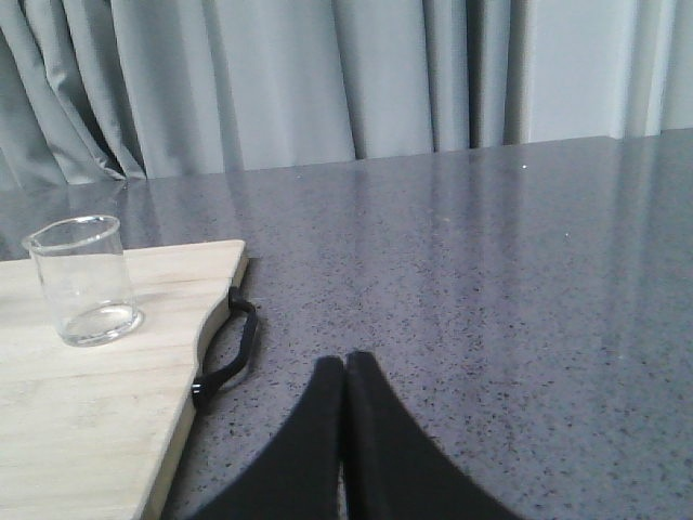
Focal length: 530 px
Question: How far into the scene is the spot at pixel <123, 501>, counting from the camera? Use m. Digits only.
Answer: 0.193

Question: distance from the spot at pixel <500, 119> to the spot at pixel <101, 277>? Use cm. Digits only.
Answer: 58.8

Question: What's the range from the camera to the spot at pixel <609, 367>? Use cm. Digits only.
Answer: 26.8

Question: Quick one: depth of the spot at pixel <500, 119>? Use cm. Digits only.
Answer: 73.4

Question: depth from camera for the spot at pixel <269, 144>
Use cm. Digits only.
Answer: 75.9

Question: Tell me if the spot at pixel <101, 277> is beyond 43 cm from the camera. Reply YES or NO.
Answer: NO

